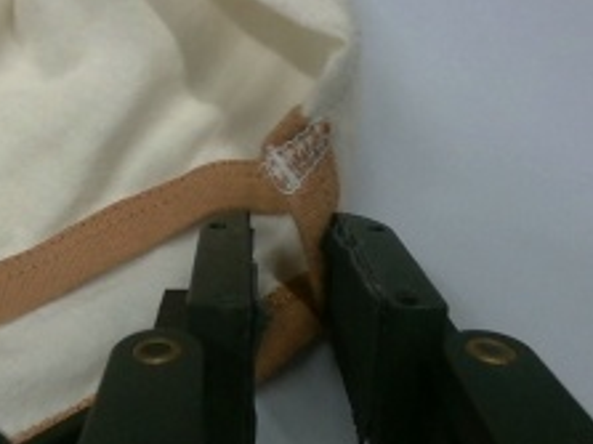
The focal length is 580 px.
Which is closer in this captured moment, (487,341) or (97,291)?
(487,341)

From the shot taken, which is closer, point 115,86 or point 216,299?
point 216,299

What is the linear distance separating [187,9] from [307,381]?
7.6 cm

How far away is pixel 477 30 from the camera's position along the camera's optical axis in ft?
0.462

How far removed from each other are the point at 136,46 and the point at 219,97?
0.019 metres

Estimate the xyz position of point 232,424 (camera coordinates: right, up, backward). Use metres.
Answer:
(-0.008, -0.027, -0.075)

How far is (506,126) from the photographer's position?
5.17 inches

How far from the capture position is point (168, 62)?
0.113 metres

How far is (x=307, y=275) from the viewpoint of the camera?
98 millimetres

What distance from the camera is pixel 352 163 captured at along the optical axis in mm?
121

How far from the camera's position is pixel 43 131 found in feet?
0.342

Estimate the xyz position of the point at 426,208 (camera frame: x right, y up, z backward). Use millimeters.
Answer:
(26, 3, -121)

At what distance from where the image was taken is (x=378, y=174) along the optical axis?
0.123 m

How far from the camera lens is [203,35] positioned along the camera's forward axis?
11.5 centimetres

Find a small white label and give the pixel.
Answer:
[296, 155]

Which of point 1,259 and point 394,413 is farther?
point 1,259

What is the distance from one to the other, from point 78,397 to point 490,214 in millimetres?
87
